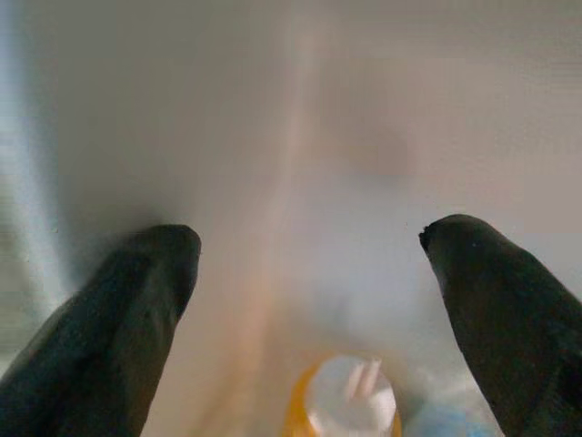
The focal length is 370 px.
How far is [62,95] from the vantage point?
61 mm

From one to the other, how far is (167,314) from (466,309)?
6.6cm

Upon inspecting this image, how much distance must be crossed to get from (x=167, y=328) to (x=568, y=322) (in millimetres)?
73

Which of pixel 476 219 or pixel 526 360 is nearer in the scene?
pixel 526 360

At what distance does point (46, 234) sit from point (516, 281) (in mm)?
89

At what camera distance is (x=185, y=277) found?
8.3 centimetres

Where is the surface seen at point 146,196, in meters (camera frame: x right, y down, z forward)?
(-0.033, -0.005, 0.083)

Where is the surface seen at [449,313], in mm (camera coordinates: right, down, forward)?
(39, 24, 90)

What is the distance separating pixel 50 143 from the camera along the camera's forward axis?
0.205 ft

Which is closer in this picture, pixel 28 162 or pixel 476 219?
pixel 28 162

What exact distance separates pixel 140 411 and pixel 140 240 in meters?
0.03

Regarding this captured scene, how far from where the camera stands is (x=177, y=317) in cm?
8.4

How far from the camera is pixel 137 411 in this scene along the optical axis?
0.224ft

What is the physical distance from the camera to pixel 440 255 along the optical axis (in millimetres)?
92

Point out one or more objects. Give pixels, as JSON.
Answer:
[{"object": "orange bottle", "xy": [345, 401]}]

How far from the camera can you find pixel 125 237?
0.264 ft

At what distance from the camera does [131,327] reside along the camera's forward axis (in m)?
0.06
